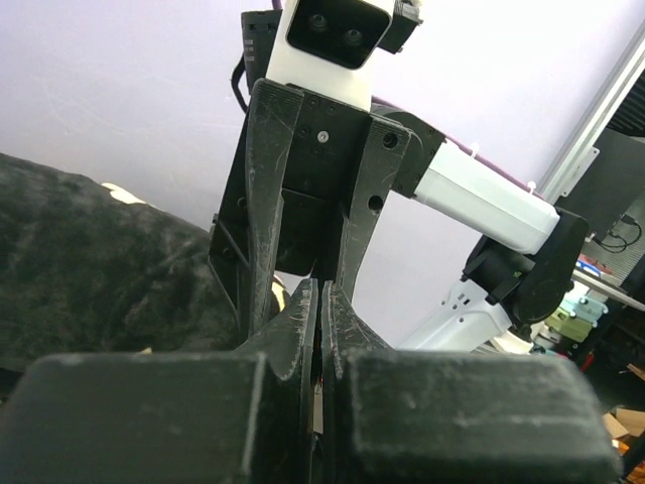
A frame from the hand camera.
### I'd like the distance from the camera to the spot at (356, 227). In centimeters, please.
18.9

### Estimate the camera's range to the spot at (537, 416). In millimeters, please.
31

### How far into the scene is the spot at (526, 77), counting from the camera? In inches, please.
26.1

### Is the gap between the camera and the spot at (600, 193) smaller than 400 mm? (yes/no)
no

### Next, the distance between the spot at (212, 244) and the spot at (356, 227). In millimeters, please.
81

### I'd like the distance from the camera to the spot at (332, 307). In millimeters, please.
111

